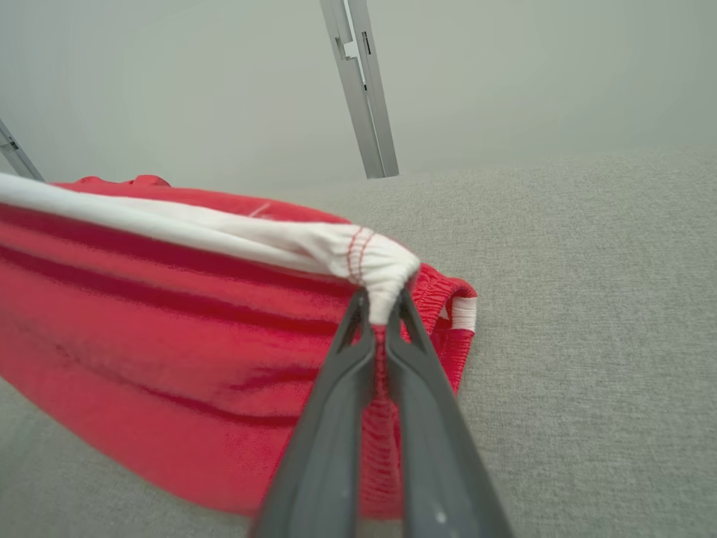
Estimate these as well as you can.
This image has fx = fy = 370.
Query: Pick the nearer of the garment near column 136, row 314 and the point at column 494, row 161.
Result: The garment near column 136, row 314, I think.
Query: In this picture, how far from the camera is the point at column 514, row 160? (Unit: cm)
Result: The camera is 68.4 cm from the point at column 514, row 160.
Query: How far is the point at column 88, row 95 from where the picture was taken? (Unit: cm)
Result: Somewhere near 85.1 cm.
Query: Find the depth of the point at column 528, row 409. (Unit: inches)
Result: About 6.9 in from the camera.
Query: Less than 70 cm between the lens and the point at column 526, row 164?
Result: yep
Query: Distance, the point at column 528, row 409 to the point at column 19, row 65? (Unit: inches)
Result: They're about 49.2 in apart.
